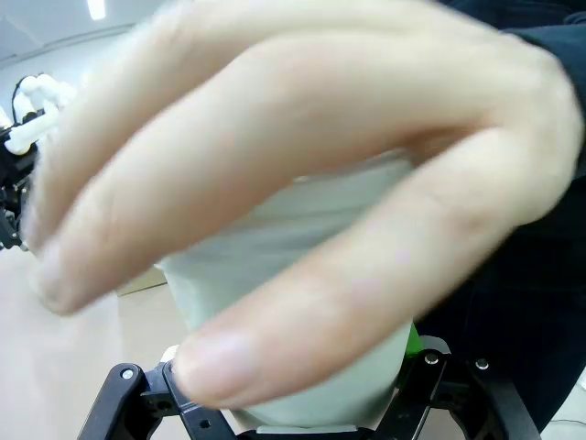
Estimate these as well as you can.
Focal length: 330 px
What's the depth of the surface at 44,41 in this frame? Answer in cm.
Looks like 354.9 cm.
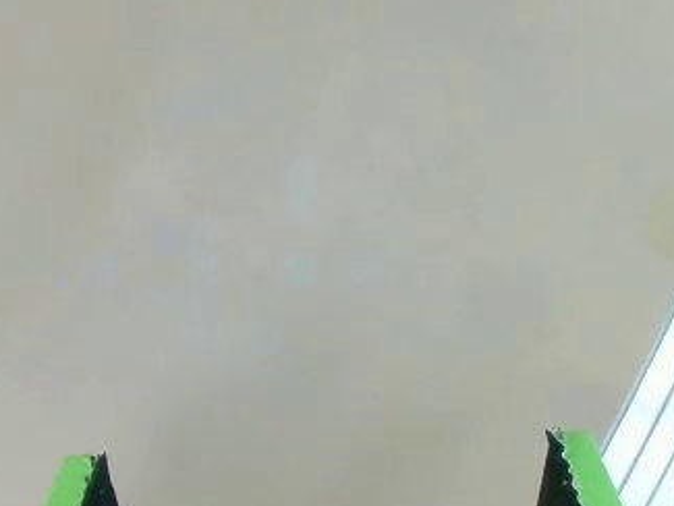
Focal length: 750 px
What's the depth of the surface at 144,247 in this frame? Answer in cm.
Looks like 38.8 cm.
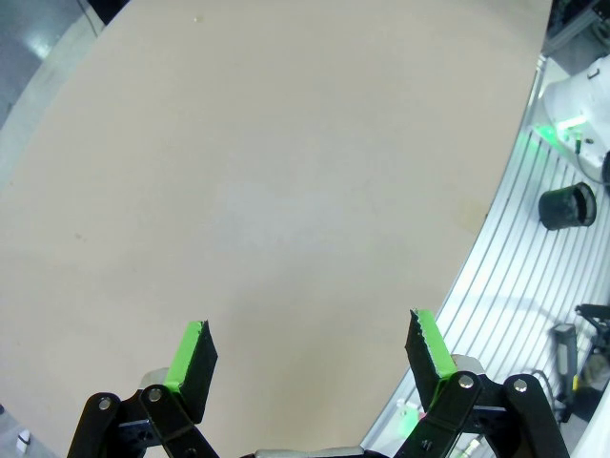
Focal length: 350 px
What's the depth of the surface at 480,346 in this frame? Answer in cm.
Looks like 55.1 cm.
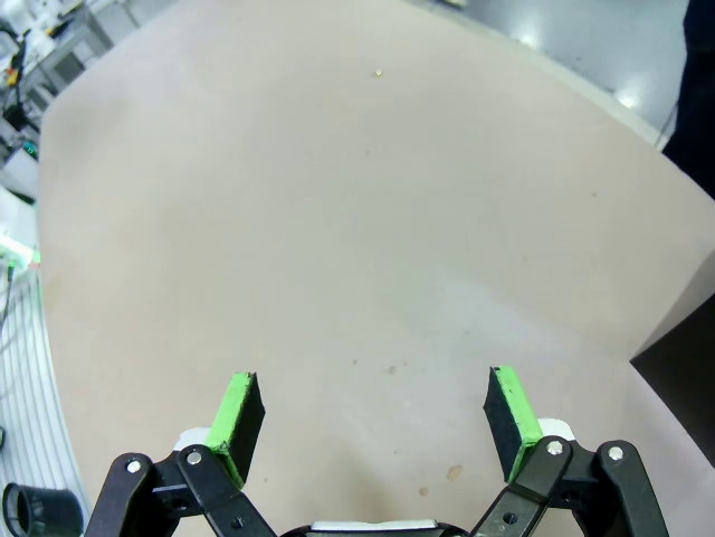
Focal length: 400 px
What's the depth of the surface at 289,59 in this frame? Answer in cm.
Looks like 45.6 cm.
